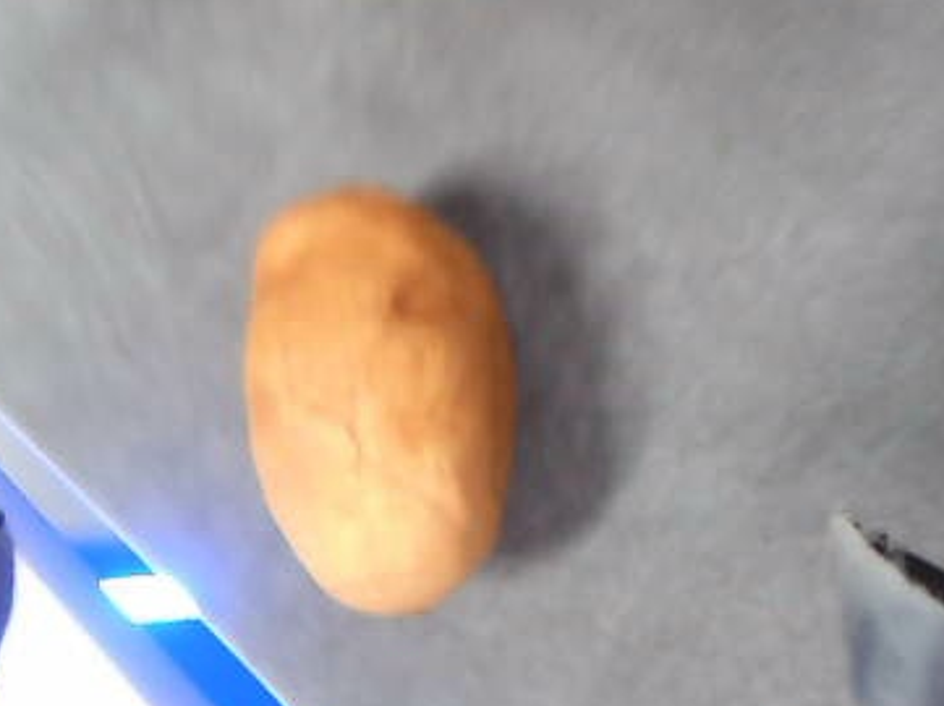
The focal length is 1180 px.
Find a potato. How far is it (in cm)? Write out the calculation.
Location: (380, 362)
Edges: (381, 192), (381, 613)
Span in pixels = 613 - 192 = 421 px
Real span ~ 9.0 cm
Depth = focal length * real span / span in pixels = 1180 * 9.0 / 421 = 25.2 cm
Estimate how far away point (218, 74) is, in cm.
32.1
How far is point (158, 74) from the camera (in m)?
0.328
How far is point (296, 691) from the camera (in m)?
0.296
